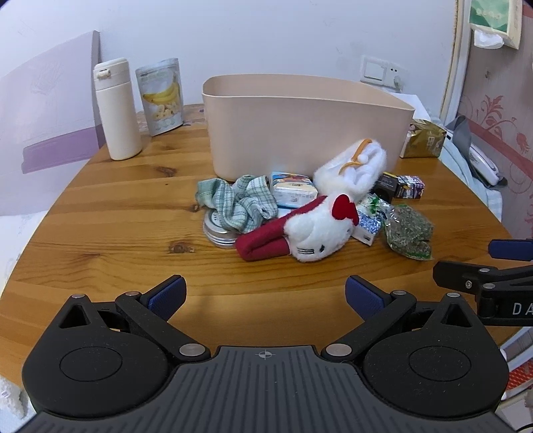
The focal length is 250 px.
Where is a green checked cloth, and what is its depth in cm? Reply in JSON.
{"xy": [237, 203], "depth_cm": 22.5}
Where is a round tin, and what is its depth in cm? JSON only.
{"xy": [217, 233], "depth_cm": 22.6}
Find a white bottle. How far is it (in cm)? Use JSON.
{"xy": [117, 110], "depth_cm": 32.2}
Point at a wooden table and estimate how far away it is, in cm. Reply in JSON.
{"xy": [110, 213], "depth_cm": 27.1}
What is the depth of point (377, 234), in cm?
24.6
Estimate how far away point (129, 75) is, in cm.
31.2
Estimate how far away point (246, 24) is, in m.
0.517
